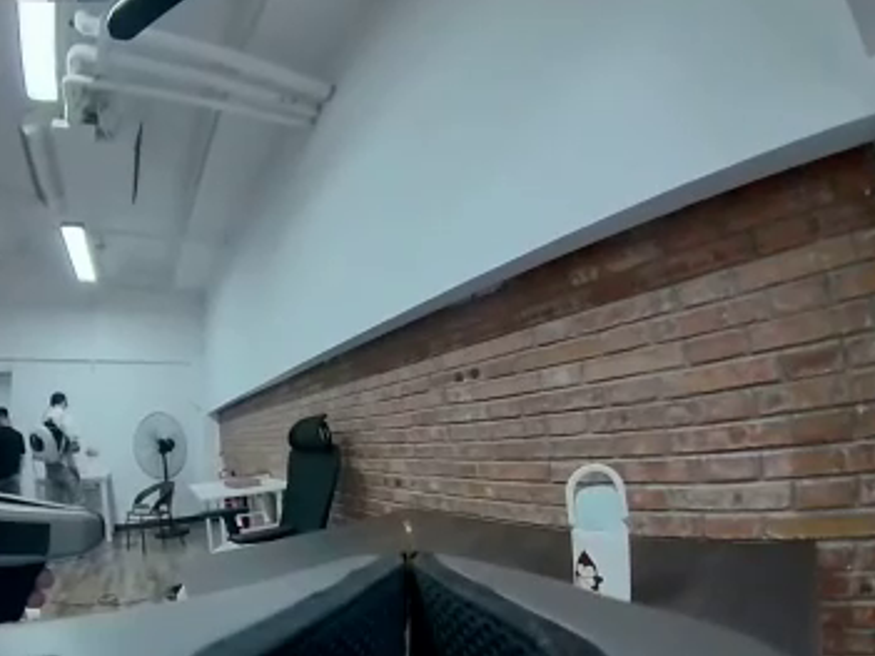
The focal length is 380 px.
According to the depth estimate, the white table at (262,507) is 2.100m from the camera.
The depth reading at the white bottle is 0.517m.
